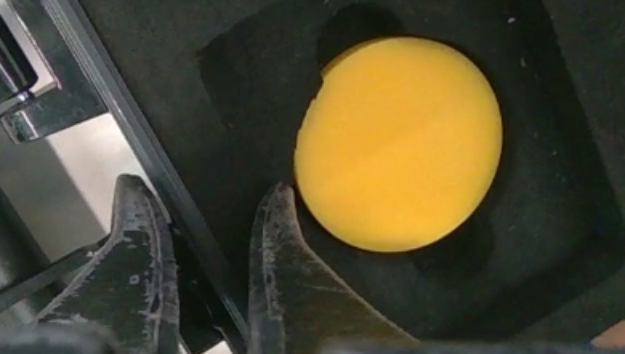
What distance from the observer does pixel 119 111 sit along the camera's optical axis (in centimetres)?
11.4

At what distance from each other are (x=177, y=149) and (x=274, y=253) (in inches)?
1.15

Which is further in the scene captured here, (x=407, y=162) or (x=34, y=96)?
(x=407, y=162)

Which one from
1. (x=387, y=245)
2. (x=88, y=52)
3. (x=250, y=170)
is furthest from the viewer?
(x=387, y=245)

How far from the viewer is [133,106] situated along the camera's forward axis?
0.116 m

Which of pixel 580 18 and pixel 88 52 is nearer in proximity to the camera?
pixel 88 52

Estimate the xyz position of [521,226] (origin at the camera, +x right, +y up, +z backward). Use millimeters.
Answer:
(46, -11, -164)

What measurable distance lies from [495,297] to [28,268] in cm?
10.6

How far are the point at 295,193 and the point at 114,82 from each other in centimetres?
4.8

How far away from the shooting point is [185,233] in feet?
0.418

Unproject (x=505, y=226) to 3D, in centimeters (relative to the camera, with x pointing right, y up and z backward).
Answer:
(4.3, -1.1, -16.4)

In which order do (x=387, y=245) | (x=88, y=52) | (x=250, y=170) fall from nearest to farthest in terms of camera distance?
(x=88, y=52)
(x=250, y=170)
(x=387, y=245)

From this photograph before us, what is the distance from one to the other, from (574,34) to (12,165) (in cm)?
12.3

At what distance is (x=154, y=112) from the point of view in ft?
0.392

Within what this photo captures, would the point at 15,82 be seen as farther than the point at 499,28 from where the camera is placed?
No

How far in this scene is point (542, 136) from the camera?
0.522ft

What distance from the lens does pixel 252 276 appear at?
4.77 inches

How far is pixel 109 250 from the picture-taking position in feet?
0.334

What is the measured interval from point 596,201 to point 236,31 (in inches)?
3.54

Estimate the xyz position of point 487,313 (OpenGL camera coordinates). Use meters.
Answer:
(0.039, -0.030, -0.165)

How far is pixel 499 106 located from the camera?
0.156 metres

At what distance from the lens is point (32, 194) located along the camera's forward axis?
15.5 centimetres
